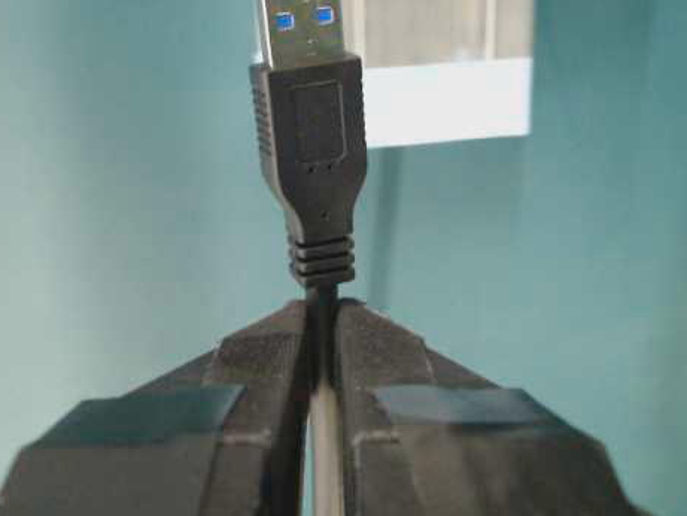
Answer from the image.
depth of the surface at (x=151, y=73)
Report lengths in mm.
Approx. 231 mm.
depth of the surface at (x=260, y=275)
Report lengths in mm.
Approx. 256 mm.
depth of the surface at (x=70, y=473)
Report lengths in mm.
Approx. 75 mm.
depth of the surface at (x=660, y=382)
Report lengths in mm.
Approx. 299 mm.
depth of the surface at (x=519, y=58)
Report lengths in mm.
Approx. 222 mm.
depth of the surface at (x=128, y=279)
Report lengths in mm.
Approx. 250 mm.
